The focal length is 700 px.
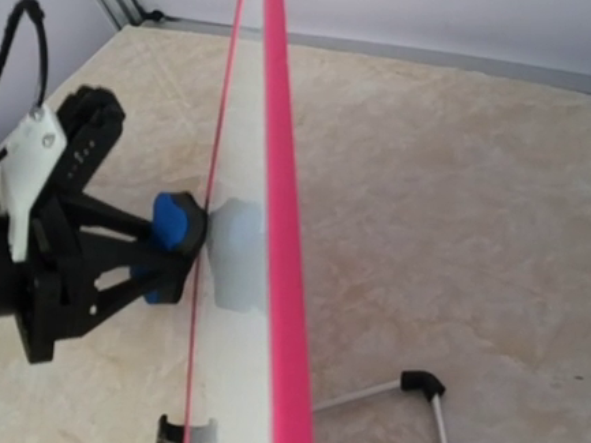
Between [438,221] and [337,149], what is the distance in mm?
121

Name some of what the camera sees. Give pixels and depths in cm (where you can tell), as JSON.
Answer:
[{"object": "wire stand", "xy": [441, 432]}, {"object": "eraser", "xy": [178, 218], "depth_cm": 40.9}]

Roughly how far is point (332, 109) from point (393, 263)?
0.184 meters

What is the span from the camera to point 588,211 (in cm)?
41.3

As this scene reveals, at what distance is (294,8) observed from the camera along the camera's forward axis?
2.276 ft

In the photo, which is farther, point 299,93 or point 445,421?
point 299,93

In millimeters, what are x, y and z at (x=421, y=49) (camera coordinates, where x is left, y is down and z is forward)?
(-109, -150, 594)

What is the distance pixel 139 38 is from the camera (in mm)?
824

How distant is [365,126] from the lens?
1.800ft

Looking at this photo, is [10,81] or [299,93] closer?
[299,93]

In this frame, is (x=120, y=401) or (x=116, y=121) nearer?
(x=116, y=121)

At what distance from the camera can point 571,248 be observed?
1.312ft

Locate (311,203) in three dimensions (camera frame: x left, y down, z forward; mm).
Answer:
(-12, -13, 512)

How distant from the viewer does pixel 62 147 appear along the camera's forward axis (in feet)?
1.078

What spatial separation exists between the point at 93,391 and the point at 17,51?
53.6 cm

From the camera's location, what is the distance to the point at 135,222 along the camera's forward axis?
425 millimetres

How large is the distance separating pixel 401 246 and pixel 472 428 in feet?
0.459

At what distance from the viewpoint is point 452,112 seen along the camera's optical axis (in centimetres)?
52.0
